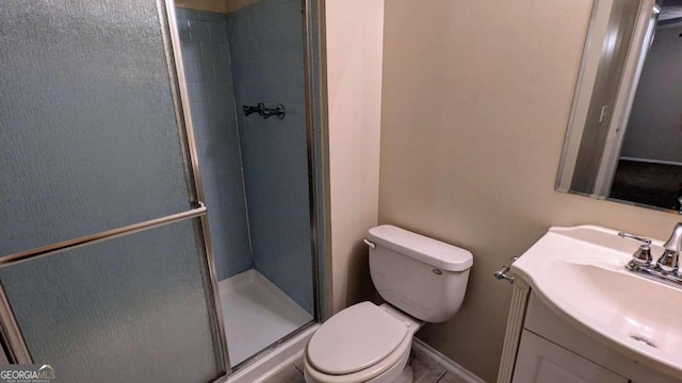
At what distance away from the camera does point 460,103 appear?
1220mm

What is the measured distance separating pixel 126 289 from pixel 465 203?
4.25 ft

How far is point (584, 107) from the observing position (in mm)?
970

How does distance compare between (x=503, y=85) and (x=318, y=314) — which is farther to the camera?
(x=318, y=314)

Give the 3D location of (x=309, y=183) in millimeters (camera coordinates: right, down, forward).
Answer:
(-154, -39, 1511)

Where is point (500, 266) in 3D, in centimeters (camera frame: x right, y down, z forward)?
(64, 30, 124)

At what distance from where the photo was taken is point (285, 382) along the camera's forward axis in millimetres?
1471

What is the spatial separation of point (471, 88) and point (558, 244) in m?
0.62

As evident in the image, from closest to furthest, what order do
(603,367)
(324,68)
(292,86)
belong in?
(603,367)
(324,68)
(292,86)

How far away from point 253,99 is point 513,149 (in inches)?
56.8

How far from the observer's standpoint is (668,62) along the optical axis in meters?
0.84

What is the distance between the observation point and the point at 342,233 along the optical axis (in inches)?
59.9

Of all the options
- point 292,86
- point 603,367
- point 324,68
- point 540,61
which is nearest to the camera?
point 603,367

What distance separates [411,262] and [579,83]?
0.85 metres

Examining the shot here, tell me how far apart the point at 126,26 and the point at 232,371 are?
1.39m

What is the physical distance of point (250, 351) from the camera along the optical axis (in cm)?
162

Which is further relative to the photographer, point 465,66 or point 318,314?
point 318,314

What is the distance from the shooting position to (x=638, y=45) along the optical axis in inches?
35.0

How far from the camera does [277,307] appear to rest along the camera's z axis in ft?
6.46

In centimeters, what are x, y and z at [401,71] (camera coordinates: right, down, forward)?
(27, -53, 138)

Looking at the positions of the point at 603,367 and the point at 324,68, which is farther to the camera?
the point at 324,68

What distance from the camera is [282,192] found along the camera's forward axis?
1810mm

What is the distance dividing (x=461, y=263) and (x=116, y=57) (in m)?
1.34
